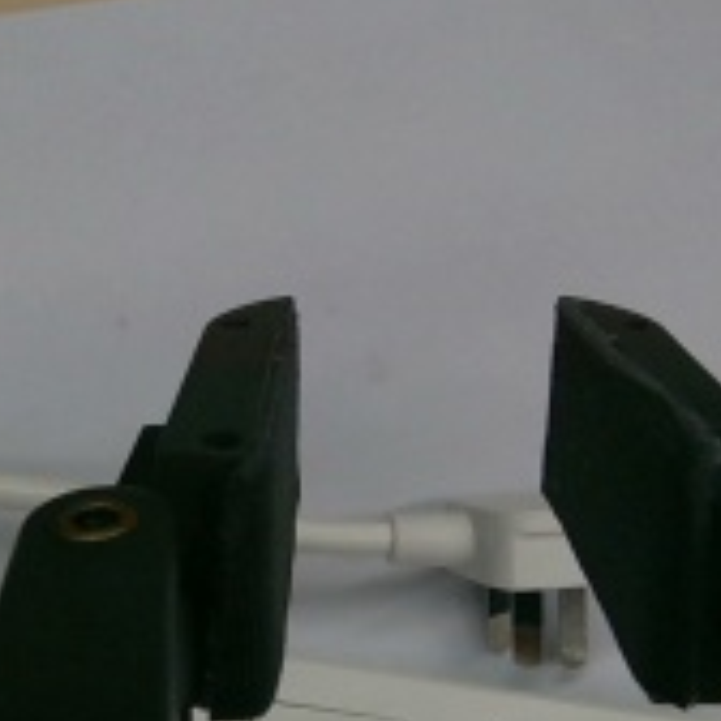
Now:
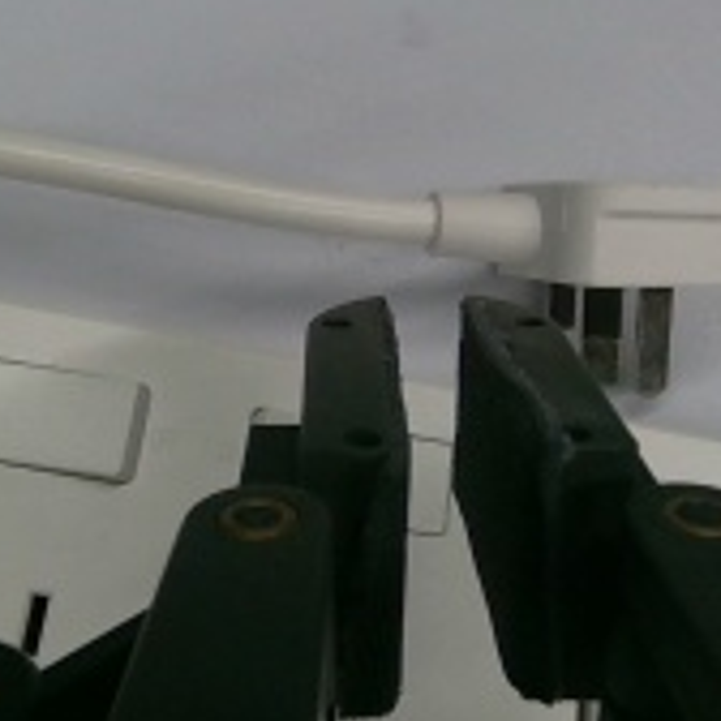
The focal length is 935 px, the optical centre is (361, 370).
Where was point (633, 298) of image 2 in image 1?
[552, 596]
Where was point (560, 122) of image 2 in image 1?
[495, 438]
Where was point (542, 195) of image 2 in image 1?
[474, 516]
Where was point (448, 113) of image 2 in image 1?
[405, 436]
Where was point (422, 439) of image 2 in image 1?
out of view
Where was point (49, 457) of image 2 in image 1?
out of view
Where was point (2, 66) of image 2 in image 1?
[57, 415]
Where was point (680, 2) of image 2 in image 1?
hidden
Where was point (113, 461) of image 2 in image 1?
out of view
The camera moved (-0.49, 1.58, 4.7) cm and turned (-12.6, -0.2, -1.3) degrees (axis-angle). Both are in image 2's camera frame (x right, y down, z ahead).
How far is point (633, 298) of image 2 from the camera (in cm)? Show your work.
Match in image 1: (552, 596)
Lens distortion: small
Corrected for the turn = (552, 596) rotated by (12.6, 0.2, 1.3) degrees = (547, 390)
Shift in y = 390 - 298 = 92 px
Pixels from centre = 390 - 370 = 20 px
Depth = (focal length * move down - pixels from centre * move ahead) / shift = (935 * 1.58 - 20 * 4.7) / 92 = (1477.3 - 94) / 92 = 1383.3 / 92 = 15.0 cm
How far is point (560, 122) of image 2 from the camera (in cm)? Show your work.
Match in image 1: (495, 438)
Lens distortion: small
Corrected for the turn = (495, 438) rotated by (12.6, 0.2, 1.3) degrees = (500, 234)
Shift in y = 234 - 122 = 112 px
Pixels from centre = 234 - 370 = -136 px
Depth = (focal length * move down - pixels from centre * move ahead) / shift = (935 * 1.58 - (-136) * 4.7) / 112 = (1477.3 - (-639.2)) / 112 = 2116.5 / 112 = 18.9 cm
